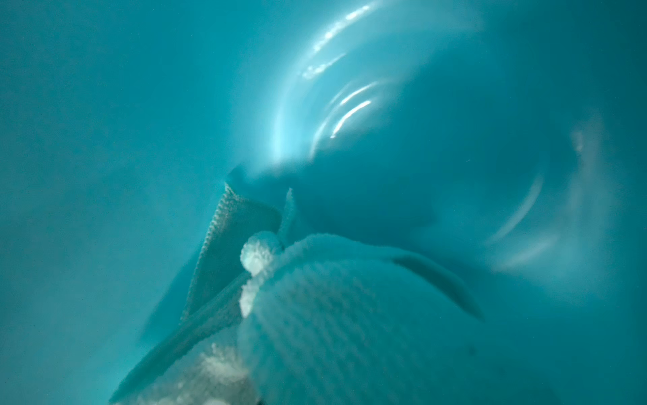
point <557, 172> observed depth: 9.3 centimeters.
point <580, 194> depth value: 9.1 centimeters.
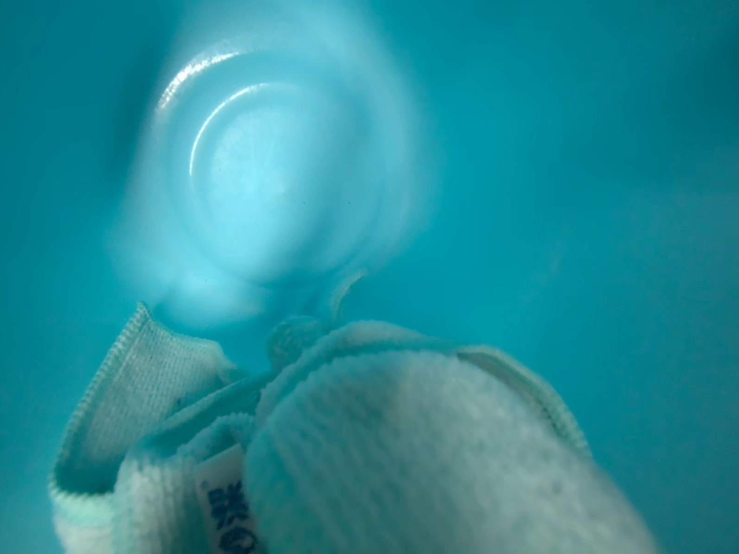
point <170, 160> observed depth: 13.8 centimeters.
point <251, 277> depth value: 17.8 centimeters.
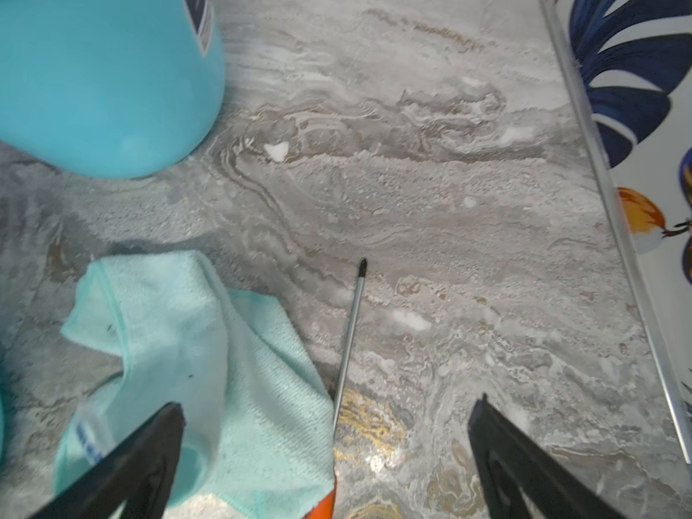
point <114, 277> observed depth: 19.4 centimeters.
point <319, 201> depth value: 25.1 centimeters.
